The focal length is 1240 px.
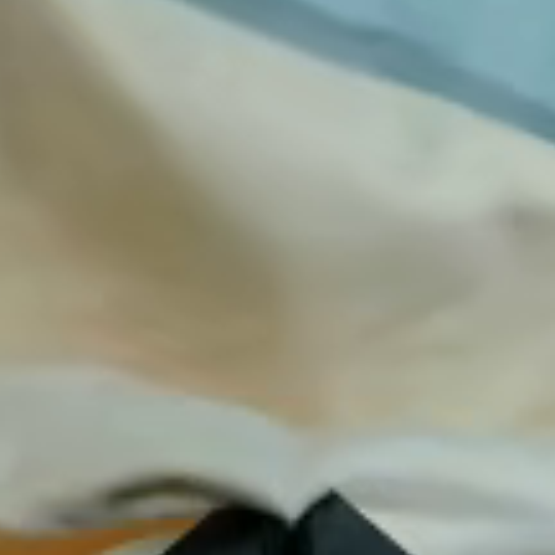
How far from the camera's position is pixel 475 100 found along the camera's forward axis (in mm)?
349

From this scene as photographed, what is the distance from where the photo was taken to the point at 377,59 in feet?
1.039

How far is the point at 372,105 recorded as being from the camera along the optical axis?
0.316 meters

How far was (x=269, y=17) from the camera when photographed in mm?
289

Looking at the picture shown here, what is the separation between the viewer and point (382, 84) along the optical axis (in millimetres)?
321

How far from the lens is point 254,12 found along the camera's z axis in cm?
28.5

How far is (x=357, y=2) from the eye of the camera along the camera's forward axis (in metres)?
0.306

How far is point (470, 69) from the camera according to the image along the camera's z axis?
0.344 metres
